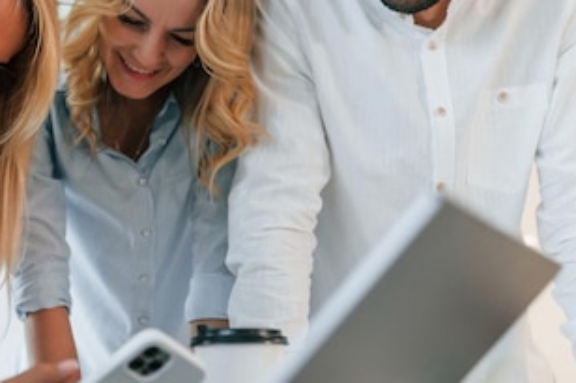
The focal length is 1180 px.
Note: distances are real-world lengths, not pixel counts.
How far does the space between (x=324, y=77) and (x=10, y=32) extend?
0.48 m

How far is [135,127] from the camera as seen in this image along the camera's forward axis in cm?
192

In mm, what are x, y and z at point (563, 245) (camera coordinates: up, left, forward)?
(-76, -388, 1703)

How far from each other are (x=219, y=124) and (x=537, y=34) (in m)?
0.52

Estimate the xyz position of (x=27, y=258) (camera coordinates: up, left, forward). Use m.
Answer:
(-0.10, 0.39, 1.76)

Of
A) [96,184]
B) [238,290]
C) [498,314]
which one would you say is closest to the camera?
[498,314]

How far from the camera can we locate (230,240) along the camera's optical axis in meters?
1.68

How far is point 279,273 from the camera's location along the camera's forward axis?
5.18ft

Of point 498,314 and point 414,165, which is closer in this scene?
point 498,314

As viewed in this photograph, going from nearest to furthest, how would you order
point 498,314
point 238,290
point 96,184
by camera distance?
point 498,314 → point 238,290 → point 96,184

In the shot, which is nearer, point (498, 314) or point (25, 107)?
point (498, 314)

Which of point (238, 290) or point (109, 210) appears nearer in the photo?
point (238, 290)

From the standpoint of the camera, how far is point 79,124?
1.83 metres

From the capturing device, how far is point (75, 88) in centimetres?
181

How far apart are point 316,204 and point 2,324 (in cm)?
112

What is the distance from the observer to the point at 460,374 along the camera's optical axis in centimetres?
93

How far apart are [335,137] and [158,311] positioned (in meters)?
0.42

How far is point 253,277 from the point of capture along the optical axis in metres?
1.58

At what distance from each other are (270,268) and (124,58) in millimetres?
401

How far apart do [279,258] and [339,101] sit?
313 millimetres

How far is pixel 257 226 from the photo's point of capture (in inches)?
63.9

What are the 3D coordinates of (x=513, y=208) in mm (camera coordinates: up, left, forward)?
(-25, -335, 1792)

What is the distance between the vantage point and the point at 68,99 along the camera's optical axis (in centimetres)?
183
